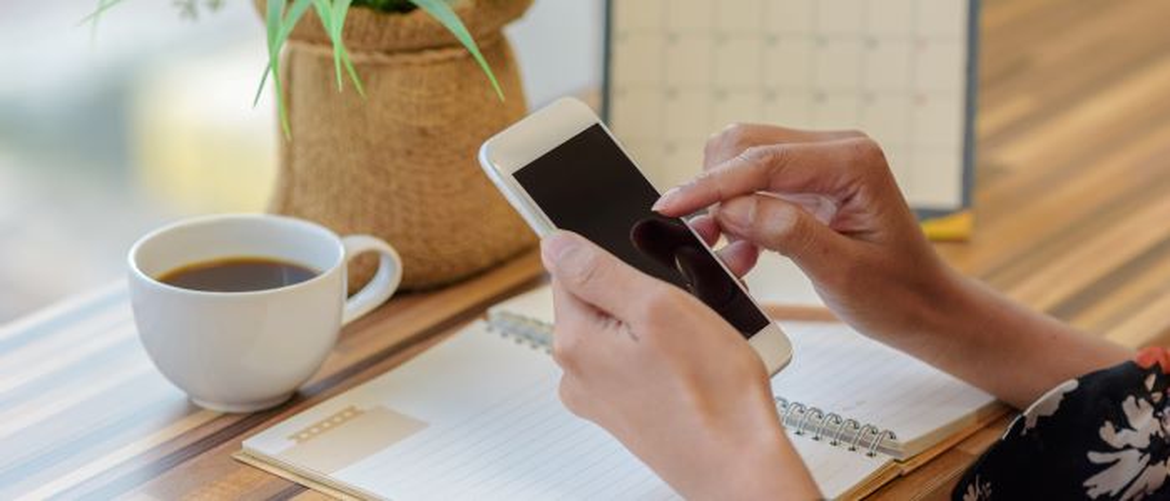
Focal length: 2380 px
If I'm looking through this camera, how far away is the notebook spiral binding located at (789, 411)? Tell me briefly.
Roughly 932 mm from the viewpoint.
Could you estimate how far the smartphone is from the camera? Tell me briefly.
Looks like 913 mm.
Tell me the distance from the camera to the white coffee cup. Answer in a sentence.
It's about 908 mm away.
How far does the camera sit from the point at (221, 389)? Tell me briefly.
About 928 mm from the camera.
Camera distance of the point at (646, 127)? Tell me briefly.
Looks like 1144 mm.
Tell me the distance from the camera to the point at (385, 12). Tell me briefly.
Looks like 1003 mm.
